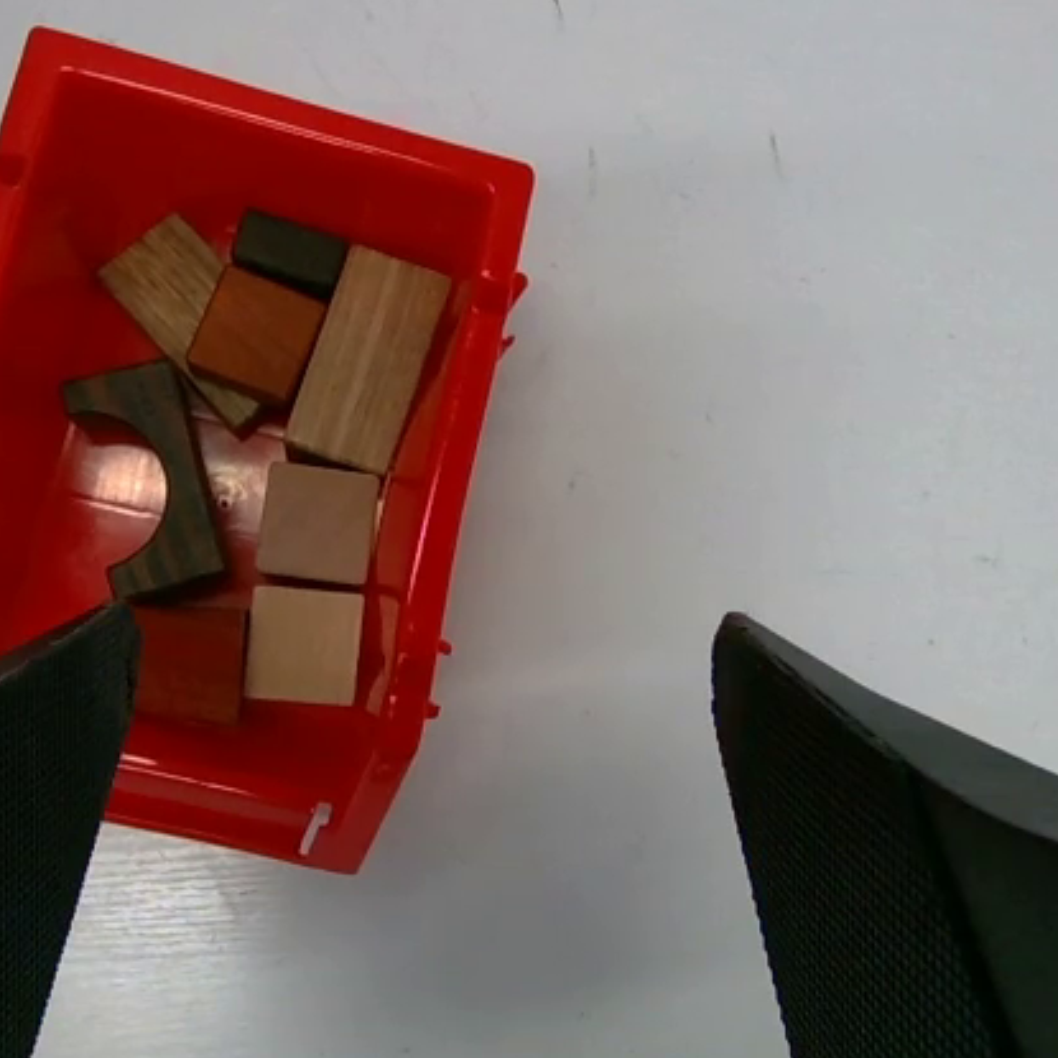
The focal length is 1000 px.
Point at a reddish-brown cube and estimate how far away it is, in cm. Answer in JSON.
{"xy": [261, 325], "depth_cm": 27.1}
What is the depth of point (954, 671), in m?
0.324
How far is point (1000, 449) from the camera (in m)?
0.335
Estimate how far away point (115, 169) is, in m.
0.253
